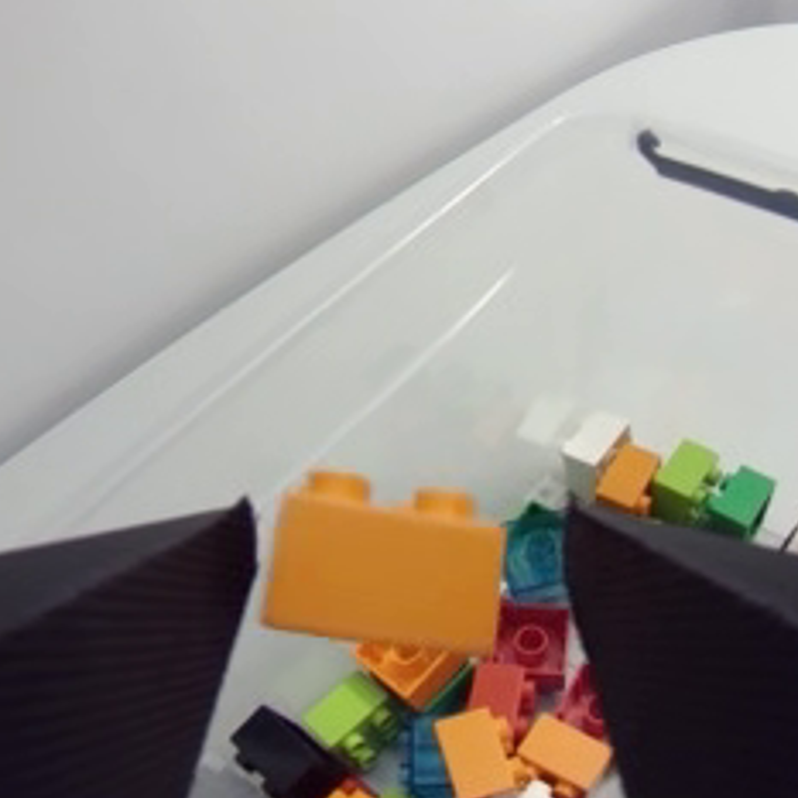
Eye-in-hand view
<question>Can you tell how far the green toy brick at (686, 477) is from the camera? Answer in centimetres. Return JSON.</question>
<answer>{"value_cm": 32.3}</answer>
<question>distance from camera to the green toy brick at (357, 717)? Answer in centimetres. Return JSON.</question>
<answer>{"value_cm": 27.0}</answer>
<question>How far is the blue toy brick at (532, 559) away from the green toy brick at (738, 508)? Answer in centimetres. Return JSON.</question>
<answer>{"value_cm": 9.2}</answer>
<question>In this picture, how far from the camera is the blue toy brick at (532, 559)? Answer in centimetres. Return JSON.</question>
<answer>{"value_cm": 31.3}</answer>
